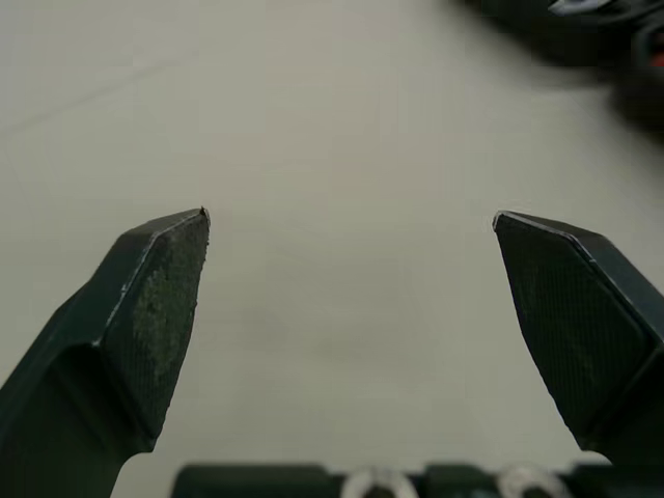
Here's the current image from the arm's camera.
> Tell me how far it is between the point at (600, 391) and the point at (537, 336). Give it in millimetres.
17mm
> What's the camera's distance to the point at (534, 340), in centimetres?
8.0cm
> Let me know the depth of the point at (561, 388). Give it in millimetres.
71mm
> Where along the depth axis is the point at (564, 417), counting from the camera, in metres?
0.070m
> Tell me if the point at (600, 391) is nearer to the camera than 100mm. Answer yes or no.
yes
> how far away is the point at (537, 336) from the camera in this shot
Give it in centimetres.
7.9cm
